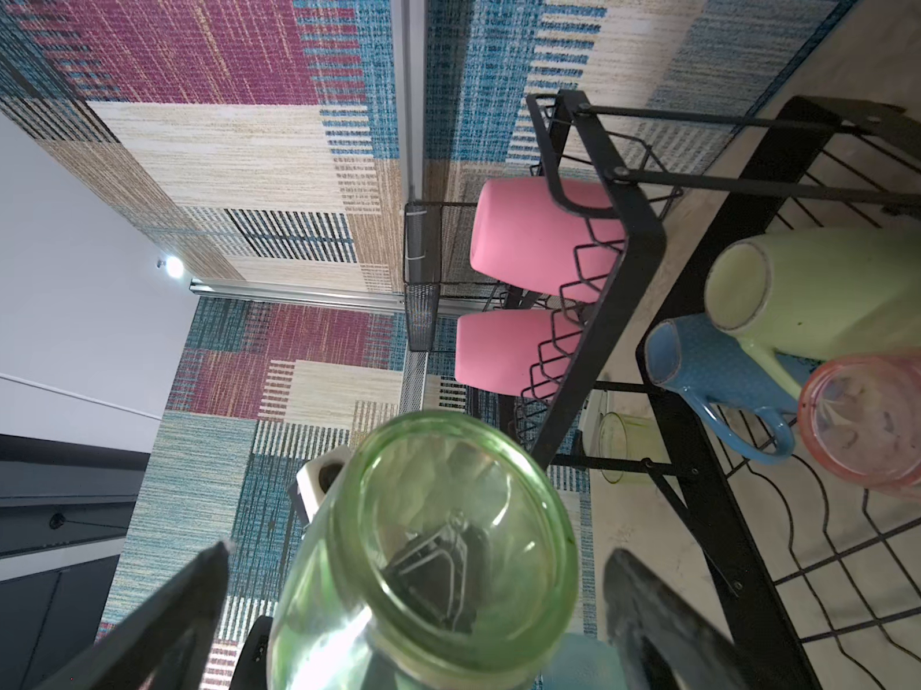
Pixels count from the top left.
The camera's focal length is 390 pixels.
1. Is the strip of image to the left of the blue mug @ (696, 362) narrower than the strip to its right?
No.
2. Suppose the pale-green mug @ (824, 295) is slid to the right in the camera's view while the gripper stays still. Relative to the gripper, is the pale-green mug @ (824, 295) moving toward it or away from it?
Away from it.
